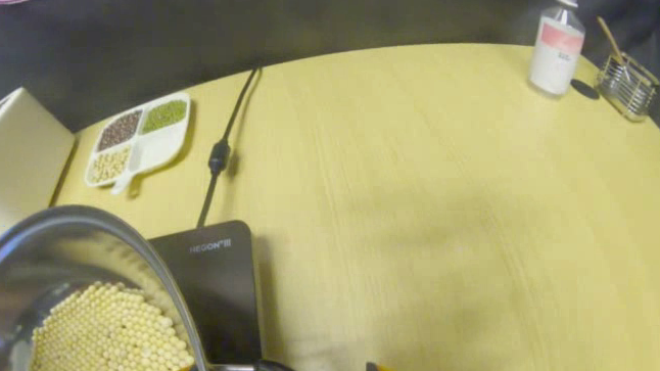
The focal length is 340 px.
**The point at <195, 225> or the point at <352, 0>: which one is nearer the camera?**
the point at <195, 225>

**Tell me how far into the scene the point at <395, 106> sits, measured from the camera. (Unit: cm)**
36.6 cm

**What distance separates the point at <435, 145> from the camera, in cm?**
32.0 cm

